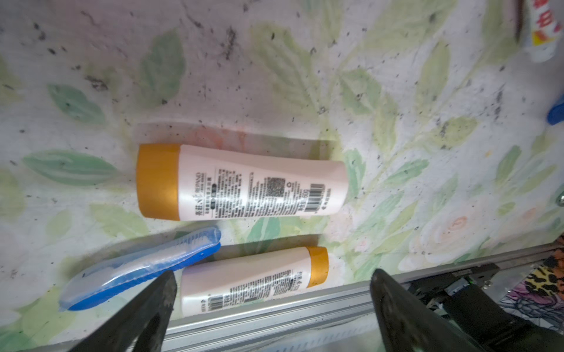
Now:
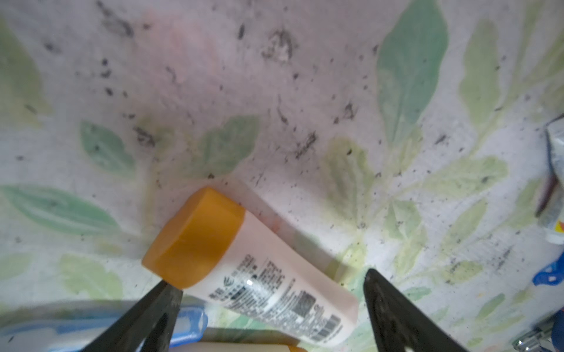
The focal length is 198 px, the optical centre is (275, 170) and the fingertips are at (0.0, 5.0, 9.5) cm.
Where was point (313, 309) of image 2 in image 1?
[287, 187]
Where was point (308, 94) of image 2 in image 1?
out of view
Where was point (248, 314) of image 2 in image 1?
[236, 214]
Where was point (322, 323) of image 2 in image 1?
[304, 194]
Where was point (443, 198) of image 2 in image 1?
[394, 55]
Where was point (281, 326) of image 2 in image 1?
[269, 211]
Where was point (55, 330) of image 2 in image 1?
[111, 267]
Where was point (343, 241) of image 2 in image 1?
[311, 131]
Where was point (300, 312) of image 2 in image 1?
[275, 193]
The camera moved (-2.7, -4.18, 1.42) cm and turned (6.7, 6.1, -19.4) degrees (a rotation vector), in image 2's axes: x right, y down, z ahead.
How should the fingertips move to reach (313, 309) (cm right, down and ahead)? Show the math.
Match in image 1: (287, 187)
Lens distortion: small
With the camera's turn undone = (287, 187) rotated by (-6.7, -6.1, 19.4) degrees = (256, 210)
Shift in y = 210 - 309 = -99 px
Pixels from centre = 210 - 170 = 40 px
Depth = (focal length * move down - pixels from centre * move ahead) / shift = (198 * (-4.18) - 40 * 1.42) / (-99) = (-827.64 - 56.8) / (-99) = -884.44 / (-99) = 8.9 cm
Right of the camera: about 1.7 cm
Down from the camera: about 5.9 cm
From the fingertips = (right, down, depth) - fingertips = (1.7, 5.9, 8.9) - (0.0, 5.0, 9.5) = (1.7, 0.9, -0.6) cm
If I closed now, would that point be between the fingertips? yes
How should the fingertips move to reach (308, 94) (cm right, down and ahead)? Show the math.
Match in image 1: out of view, so can't triangulate
Depth by eye: about 7.6 cm
Right of the camera = (x - centre x) * depth / focal length = (308 - 275) * 7.6 / 198 = 1.3 cm
Down from the camera = (y - centre y) * depth / focal length = (94 - 170) * 7.6 / 198 = -2.9 cm
From the fingertips = (right, down, depth) - fingertips = (1.3, -2.9, 7.6) - (0.0, 5.0, 9.5) = (1.3, -7.9, -1.9) cm
If I closed now, would that point be between the fingertips? no
